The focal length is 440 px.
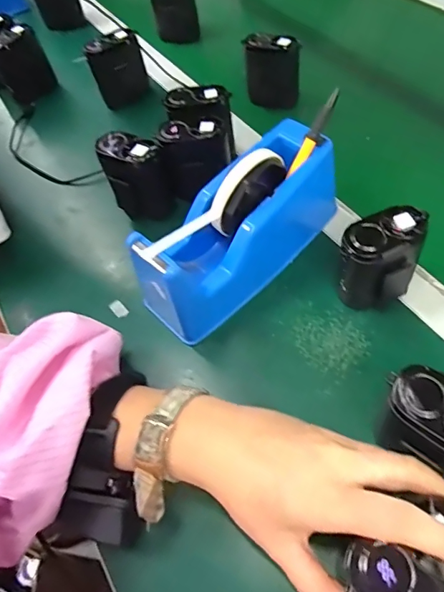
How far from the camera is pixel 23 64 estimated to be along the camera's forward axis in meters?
0.615

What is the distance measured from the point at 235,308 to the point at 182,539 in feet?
0.574

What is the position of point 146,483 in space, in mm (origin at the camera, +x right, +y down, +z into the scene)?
(-44, 110, 282)

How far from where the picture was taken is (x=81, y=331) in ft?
1.076

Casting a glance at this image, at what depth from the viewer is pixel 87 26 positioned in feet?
2.496

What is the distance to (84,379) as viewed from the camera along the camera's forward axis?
0.294 metres

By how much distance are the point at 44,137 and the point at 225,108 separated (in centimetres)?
30.6

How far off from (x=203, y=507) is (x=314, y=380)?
12.3cm

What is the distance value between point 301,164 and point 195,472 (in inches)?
9.93

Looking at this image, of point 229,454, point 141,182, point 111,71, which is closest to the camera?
point 229,454

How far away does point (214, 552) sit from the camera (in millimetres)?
316

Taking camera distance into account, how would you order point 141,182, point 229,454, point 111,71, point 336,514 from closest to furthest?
1. point 336,514
2. point 229,454
3. point 141,182
4. point 111,71

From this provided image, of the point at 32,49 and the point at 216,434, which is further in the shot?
the point at 32,49

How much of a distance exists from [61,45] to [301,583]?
2.762 feet

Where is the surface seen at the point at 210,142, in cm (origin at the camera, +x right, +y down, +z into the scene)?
(-1.2, -15.5, 42.9)

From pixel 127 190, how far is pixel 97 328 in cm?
16.8

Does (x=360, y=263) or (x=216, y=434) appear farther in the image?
(x=360, y=263)

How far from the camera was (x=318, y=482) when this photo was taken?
24.2 centimetres

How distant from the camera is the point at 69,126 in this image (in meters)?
0.660

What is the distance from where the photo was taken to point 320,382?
1.187ft

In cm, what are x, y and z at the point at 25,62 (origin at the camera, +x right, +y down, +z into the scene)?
(-27.8, -33.2, 61.5)

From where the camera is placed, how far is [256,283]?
402 mm

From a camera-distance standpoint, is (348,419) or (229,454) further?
(348,419)
